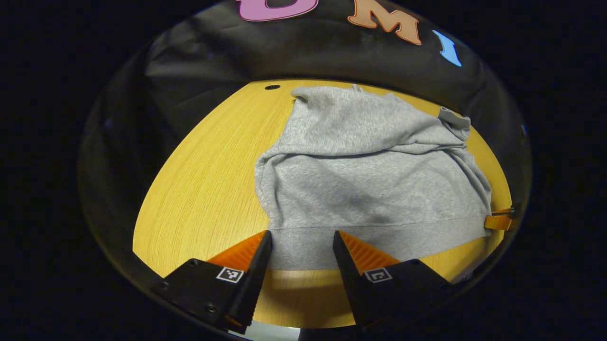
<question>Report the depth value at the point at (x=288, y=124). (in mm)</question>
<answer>237mm.</answer>
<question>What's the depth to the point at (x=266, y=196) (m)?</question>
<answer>0.161m.</answer>
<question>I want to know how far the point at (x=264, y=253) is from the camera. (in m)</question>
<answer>0.105m.</answer>
